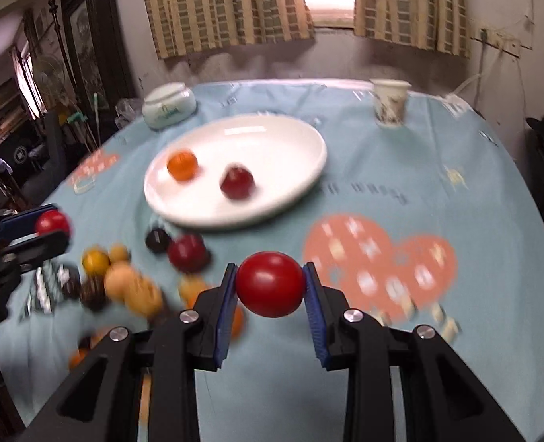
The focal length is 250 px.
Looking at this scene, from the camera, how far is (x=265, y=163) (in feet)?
1.121

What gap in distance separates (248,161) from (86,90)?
1839mm

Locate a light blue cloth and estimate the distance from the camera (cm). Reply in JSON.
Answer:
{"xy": [415, 155], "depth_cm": 30.9}

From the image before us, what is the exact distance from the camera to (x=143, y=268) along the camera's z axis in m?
0.248

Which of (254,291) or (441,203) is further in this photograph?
(441,203)

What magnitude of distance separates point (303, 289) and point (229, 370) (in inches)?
4.70

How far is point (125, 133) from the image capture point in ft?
1.728

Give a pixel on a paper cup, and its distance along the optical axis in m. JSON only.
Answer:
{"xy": [390, 104], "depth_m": 0.345}

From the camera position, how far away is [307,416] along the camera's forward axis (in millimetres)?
136

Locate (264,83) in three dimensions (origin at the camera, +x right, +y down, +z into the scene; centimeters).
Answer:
(-2.2, -38.6, 61.3)

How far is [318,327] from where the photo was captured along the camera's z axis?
3.31 inches

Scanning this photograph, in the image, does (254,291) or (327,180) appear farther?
(327,180)

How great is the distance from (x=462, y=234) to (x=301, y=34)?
992mm

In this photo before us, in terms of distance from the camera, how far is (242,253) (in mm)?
244

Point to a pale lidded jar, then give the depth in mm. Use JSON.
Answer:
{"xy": [169, 106], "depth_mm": 469}

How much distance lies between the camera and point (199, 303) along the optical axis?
8.9cm

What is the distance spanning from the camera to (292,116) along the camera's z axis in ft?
1.459

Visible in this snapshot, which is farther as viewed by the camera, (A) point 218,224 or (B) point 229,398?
(A) point 218,224

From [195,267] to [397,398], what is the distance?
212 millimetres

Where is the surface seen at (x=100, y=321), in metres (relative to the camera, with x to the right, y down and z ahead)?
(-0.186, 0.112, 0.202)
